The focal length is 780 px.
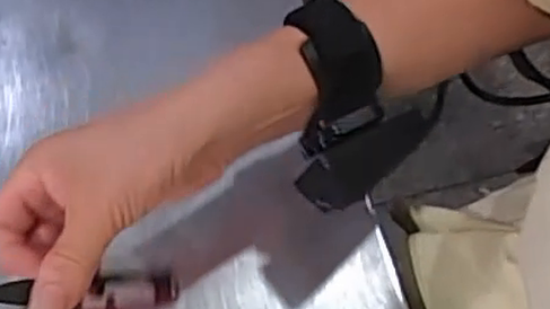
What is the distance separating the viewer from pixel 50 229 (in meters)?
0.362

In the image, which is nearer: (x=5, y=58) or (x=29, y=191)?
(x=29, y=191)

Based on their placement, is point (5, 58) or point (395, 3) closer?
point (395, 3)

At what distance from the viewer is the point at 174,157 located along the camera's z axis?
350 millimetres

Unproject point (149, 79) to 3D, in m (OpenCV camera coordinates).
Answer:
(-0.088, -0.053, 0.545)

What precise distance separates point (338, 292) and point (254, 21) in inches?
8.02

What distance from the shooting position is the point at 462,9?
40.0 centimetres

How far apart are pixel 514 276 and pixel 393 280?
75mm

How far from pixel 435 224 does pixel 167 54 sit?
216 millimetres

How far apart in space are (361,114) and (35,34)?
26.2 centimetres

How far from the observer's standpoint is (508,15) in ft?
1.313

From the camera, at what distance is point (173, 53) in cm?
54.8

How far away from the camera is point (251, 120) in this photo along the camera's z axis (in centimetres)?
36.2

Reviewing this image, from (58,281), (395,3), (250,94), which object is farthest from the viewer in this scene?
(395,3)

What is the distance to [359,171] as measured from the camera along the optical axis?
0.392 metres

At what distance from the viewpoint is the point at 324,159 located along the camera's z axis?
382mm

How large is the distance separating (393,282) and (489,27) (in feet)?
0.509

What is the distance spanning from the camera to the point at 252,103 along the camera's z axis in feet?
1.185

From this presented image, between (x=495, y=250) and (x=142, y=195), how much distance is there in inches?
7.75

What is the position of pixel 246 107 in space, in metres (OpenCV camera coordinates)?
(-0.013, -0.022, 0.361)

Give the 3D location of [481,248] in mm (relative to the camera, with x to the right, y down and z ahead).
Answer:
(114, 52, 441)

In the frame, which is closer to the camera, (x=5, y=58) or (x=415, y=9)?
(x=415, y=9)

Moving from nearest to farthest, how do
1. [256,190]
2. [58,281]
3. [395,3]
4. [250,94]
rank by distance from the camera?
[58,281] < [250,94] < [395,3] < [256,190]
